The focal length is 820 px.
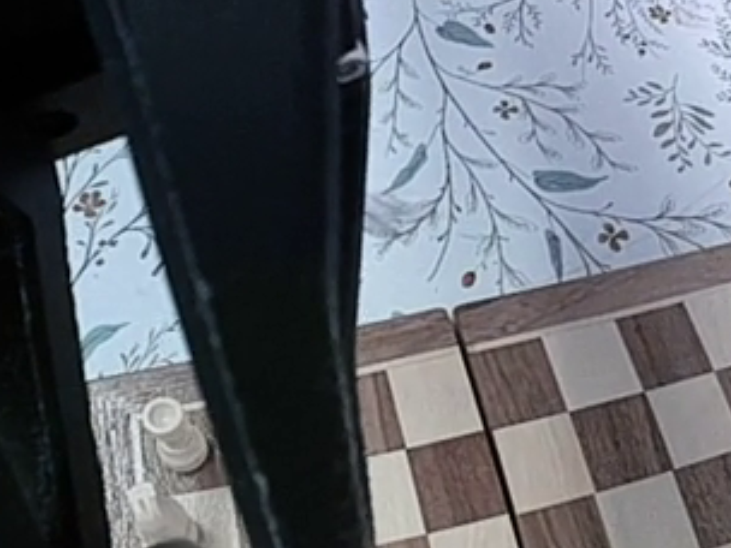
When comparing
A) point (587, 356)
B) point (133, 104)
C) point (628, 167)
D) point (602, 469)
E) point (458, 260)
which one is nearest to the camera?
point (133, 104)

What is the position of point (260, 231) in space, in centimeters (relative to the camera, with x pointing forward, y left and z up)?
(5.8, 0.7, 0.3)

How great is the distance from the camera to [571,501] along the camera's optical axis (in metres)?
0.259

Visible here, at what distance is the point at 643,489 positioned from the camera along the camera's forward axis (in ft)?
0.853

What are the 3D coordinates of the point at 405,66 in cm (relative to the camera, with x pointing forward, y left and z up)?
(41.4, -2.2, 10.6)

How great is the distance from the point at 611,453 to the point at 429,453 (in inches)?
2.48

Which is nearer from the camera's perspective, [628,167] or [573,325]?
[573,325]

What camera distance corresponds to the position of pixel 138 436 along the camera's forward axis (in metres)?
0.276

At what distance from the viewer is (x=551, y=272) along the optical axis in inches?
13.39

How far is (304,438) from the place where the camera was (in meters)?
0.062

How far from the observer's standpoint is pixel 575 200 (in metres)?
0.361

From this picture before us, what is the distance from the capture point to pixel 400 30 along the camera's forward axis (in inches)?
16.94

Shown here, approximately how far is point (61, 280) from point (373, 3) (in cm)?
37.6

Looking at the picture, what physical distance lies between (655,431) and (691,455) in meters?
0.016

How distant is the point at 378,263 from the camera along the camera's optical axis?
1.133ft

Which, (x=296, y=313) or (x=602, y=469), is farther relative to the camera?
(x=602, y=469)

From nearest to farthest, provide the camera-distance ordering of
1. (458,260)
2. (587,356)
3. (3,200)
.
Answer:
(3,200)
(587,356)
(458,260)

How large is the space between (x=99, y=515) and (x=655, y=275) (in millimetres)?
263

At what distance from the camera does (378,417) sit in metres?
0.278

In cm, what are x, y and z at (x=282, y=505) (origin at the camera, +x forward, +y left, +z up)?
(6.2, 0.6, -1.8)

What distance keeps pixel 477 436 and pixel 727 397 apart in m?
0.094

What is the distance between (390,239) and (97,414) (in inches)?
5.67

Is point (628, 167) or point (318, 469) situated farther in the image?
point (628, 167)
